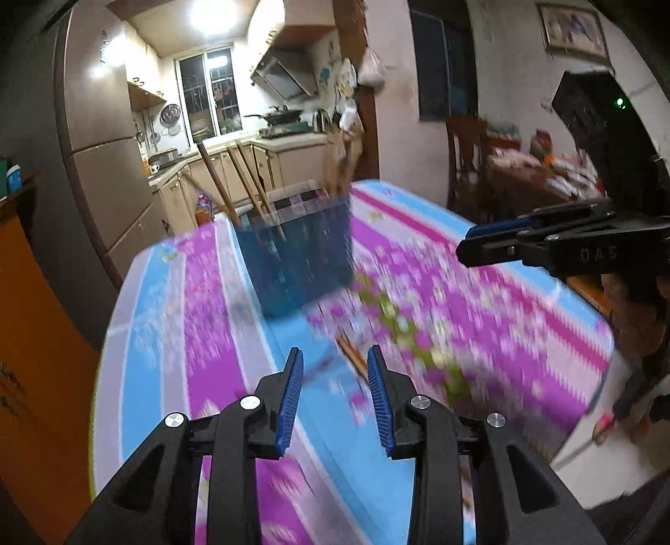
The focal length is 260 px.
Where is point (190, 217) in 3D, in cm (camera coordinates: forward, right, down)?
(210.3, -134.8, -64.2)

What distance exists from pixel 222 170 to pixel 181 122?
0.988m

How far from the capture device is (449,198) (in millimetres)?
1892

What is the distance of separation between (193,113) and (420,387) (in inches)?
150.45

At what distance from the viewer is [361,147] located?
4.913 feet

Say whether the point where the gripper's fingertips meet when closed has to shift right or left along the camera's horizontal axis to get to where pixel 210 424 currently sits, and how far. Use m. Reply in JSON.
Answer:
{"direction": "left", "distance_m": 0.039}

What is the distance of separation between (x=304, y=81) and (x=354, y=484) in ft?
8.263

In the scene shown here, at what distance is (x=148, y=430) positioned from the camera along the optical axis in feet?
0.692

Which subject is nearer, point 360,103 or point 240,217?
point 240,217

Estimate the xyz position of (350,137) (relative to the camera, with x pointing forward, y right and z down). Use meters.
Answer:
(1.441, 0.106, -0.935)

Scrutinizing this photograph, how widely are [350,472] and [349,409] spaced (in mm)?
66

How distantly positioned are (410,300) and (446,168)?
187.2 cm

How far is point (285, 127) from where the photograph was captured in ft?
6.191

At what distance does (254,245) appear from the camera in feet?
0.881

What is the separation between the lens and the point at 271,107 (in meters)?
2.226

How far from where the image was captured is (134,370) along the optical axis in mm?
279

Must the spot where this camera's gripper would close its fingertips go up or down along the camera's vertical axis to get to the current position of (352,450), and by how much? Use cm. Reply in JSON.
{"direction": "down", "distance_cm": 11.7}

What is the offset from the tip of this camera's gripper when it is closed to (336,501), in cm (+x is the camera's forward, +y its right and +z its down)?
(3.4, 0.2, 15.0)

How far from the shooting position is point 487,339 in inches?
11.00

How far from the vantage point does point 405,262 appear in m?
0.420

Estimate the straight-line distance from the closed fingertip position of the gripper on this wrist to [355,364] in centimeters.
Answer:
15.8

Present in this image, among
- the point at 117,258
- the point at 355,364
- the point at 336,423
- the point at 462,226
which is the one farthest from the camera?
the point at 117,258

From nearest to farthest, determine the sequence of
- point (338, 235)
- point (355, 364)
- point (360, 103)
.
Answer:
point (355, 364)
point (338, 235)
point (360, 103)

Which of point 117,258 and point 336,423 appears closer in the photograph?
point 336,423

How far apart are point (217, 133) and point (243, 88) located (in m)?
0.726

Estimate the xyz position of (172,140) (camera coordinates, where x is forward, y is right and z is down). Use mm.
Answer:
(2447, -2072, -1861)

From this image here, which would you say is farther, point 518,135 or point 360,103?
point 518,135
